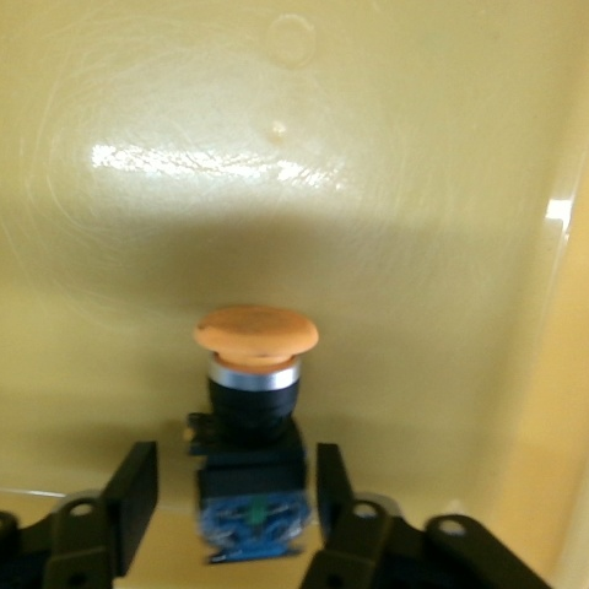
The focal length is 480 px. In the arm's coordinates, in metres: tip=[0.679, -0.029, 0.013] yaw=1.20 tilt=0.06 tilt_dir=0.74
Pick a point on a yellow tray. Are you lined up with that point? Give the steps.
Yellow tray: pixel (423, 177)
Where the gripper would land: (239, 469)
Gap right in the image ~ 0.065 m
Gap up in the image ~ 0.099 m
Image right, in the arm's axes = (cos(yaw), sin(yaw)) = (cos(1.20), sin(1.20)) = (0.362, 0.932)
Image up, in the arm's axes = (-sin(yaw), cos(yaw)) = (-0.932, 0.362)
Move = gap right * image right + gap up * image up = 0.065 * (0.362, 0.932) + 0.099 * (-0.932, 0.362) = (-0.069, 0.096) m
Target = tip + move = (0.679, -0.029) + (-0.069, 0.096) = (0.610, 0.067) m
Length of the move = sqrt((-0.069)**2 + 0.096**2) = 0.118 m
Lined up (within 0.02 m)? 0.118 >= 0.02, so no
